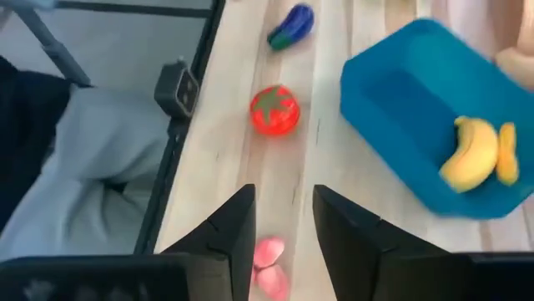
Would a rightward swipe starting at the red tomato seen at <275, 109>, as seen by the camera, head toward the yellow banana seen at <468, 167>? yes
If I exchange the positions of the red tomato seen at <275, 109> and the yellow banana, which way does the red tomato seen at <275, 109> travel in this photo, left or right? right
